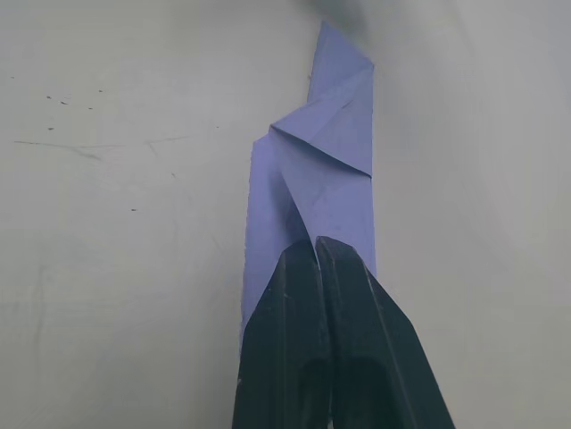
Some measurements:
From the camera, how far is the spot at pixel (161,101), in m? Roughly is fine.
0.13 m
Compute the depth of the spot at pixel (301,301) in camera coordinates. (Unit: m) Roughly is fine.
0.07 m
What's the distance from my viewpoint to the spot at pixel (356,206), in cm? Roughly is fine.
13 cm
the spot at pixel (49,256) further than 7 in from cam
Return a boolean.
False
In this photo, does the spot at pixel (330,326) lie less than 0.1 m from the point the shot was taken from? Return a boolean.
True
